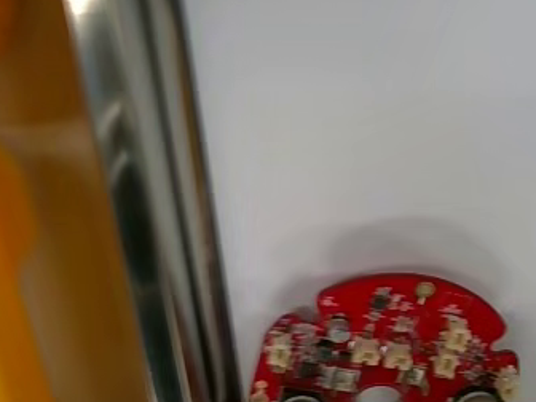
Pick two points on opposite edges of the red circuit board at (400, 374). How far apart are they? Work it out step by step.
True size ≈ 9.1 cm
Endpoints: (254, 374), (517, 374)
Size in pixels = 517 − 254 = 263 px
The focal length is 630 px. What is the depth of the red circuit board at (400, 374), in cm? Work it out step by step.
Depth = focal length × true size ÷ size in pixels = 630 × 9.1 ÷ 263 = 21.8 cm
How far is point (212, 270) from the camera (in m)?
0.202
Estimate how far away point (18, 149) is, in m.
0.186
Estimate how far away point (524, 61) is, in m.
0.193
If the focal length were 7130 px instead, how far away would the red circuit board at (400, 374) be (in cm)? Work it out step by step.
Depth = focal length × true size ÷ size in pixels = 7130 × 9.1 ÷ 263 = 246.7 cm
